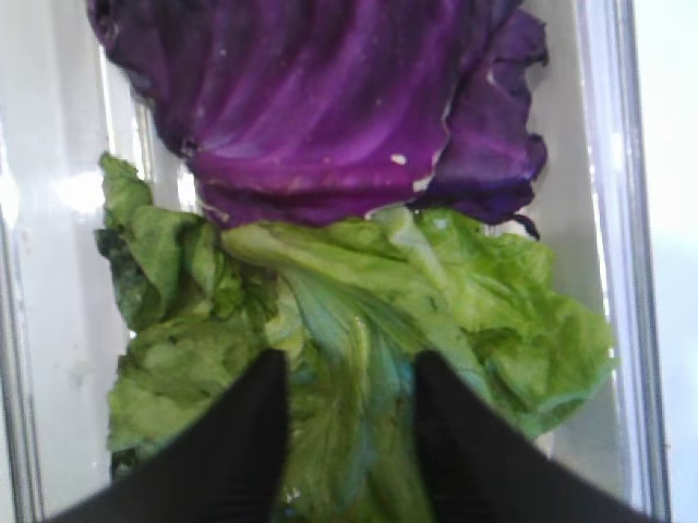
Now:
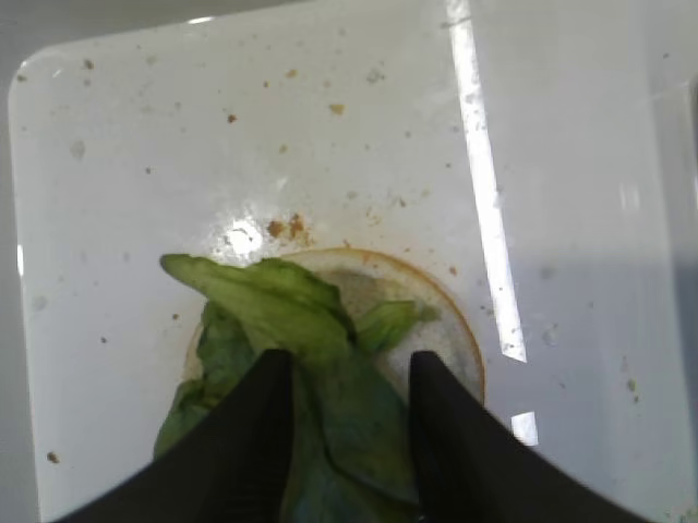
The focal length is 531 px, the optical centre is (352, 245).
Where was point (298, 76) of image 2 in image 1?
out of view
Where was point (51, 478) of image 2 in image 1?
out of view
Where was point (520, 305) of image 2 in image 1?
out of view
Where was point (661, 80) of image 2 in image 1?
out of view
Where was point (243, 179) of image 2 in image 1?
out of view
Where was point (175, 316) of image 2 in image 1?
out of view
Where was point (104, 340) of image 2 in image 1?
out of view
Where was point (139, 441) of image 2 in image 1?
out of view
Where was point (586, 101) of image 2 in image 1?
out of view
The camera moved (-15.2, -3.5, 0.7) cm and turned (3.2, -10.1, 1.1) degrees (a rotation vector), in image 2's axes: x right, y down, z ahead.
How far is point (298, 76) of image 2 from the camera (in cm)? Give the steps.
Same point in image 1: out of view, so can't triangulate
Depth by eye ≈ 17.4 cm
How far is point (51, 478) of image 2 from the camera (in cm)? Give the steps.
Same point in image 1: out of view, so can't triangulate
Depth by eye ≈ 17.7 cm
